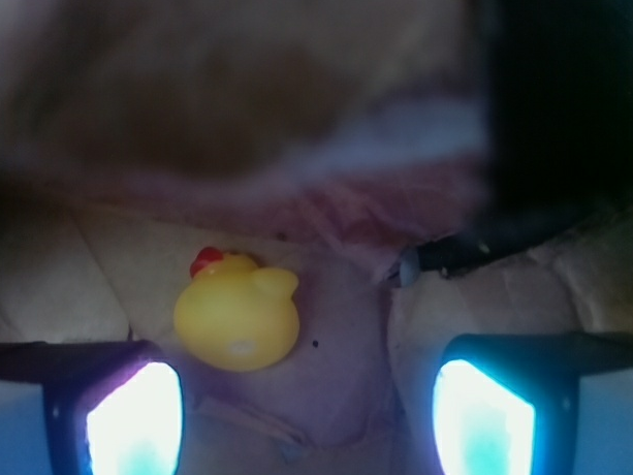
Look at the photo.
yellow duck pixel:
236,314
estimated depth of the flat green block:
No flat green block visible.
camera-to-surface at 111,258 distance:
101 millimeters.
